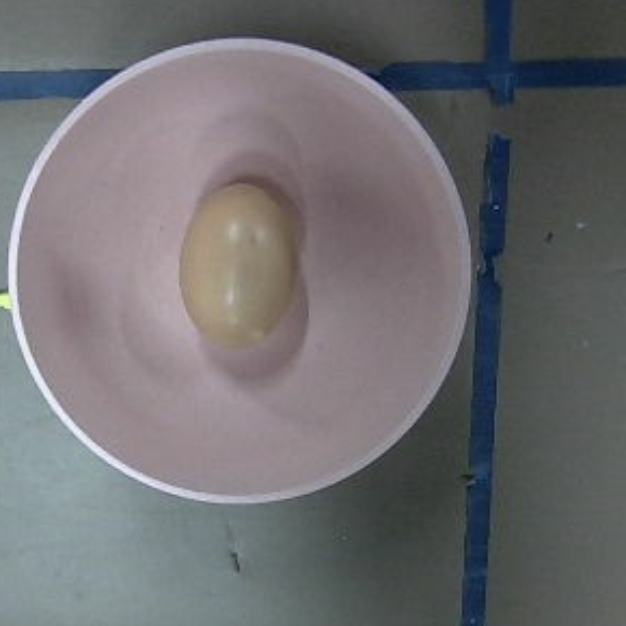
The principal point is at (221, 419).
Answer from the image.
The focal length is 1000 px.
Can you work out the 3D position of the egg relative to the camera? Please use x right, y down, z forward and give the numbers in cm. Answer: [0.6, -5.3, 35.0]
